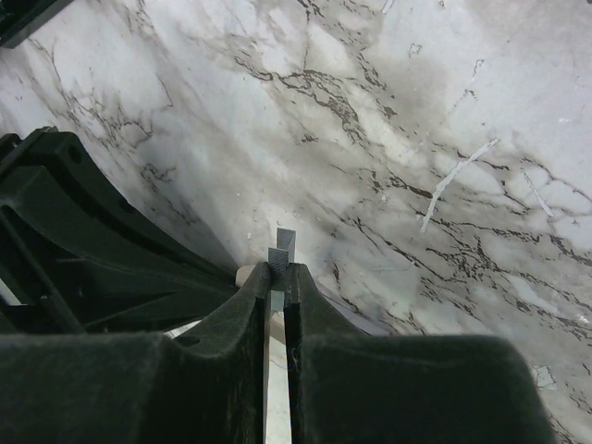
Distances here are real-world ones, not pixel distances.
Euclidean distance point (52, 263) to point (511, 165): 18 centimetres.
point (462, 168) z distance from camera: 12 centimetres.
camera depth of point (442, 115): 12 centimetres.
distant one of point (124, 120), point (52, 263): Point (124, 120).
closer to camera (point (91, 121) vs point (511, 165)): Point (511, 165).
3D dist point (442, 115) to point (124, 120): 18 centimetres.
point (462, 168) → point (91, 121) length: 23 centimetres.
